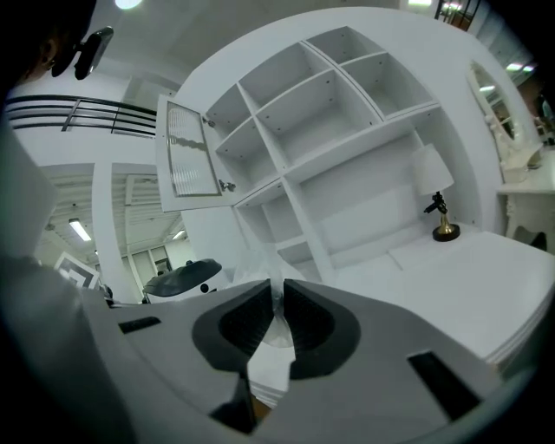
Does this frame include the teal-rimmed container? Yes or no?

no

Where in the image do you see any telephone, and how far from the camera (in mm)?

I don't see any telephone in this image.

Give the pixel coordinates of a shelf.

(329, 122)

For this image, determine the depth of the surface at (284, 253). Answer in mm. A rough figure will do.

About 839 mm from the camera.

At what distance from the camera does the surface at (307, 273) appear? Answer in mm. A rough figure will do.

The depth is 735 mm.

